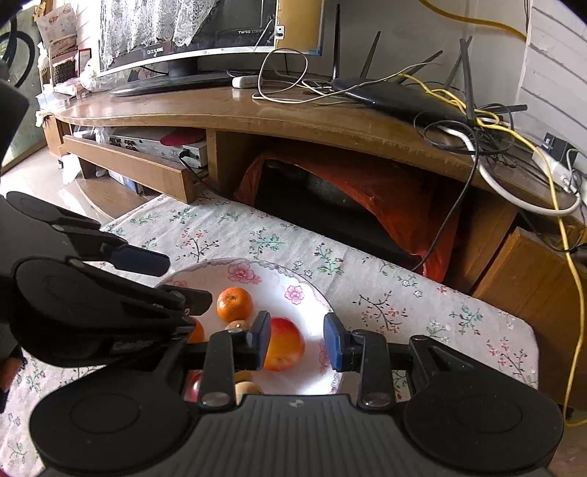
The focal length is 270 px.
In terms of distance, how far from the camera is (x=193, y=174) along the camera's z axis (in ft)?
1.116

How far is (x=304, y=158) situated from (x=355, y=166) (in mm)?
75

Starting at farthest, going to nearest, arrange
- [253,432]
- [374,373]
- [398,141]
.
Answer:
[398,141] → [374,373] → [253,432]

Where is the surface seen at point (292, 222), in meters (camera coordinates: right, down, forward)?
(-0.005, -0.047, 0.385)

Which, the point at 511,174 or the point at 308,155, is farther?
the point at 308,155

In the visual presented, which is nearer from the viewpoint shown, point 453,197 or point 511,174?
point 511,174

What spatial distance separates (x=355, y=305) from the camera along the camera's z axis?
0.854ft

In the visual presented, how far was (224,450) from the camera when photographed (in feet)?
0.133

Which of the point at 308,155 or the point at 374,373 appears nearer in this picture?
the point at 374,373

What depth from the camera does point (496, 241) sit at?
29.4 centimetres

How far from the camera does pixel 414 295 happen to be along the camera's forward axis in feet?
0.875

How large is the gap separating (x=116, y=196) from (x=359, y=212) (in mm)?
644

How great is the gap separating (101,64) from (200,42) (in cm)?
50.9

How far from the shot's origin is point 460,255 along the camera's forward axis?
388 millimetres

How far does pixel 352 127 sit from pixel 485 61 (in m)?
0.439

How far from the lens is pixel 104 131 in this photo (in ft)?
1.471

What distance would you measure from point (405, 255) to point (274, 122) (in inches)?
9.45

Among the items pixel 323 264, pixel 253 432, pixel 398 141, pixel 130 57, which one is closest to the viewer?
pixel 253 432

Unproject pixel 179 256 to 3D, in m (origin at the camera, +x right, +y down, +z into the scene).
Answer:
(-0.134, 0.002, 0.295)

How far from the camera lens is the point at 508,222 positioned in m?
0.271

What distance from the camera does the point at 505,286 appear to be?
9.17 inches

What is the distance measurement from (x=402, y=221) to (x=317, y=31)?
35.2cm

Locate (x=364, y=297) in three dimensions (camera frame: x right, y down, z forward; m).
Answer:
(0.068, 0.043, 0.268)
